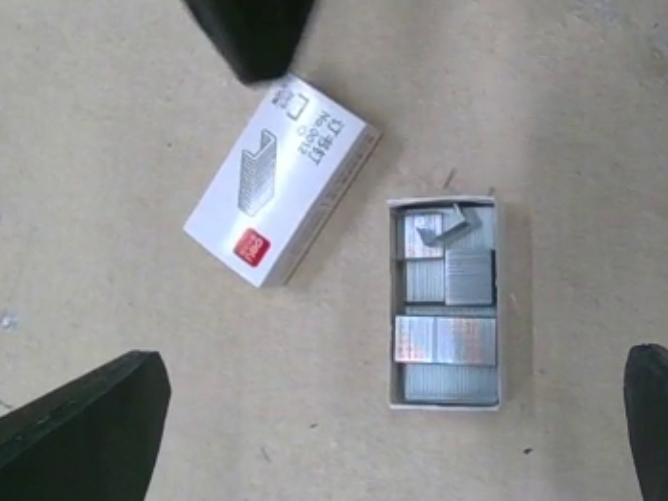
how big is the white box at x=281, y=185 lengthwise Around 0.05 m, longest side.
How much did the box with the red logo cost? The photo doesn't show a price, so I can't tell what it cost.
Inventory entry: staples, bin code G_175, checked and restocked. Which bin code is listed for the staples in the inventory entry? G_175
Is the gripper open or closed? Open
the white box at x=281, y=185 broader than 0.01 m yep
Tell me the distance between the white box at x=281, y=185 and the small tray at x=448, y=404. Around 0.07 m, point to point.
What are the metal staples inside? An open box
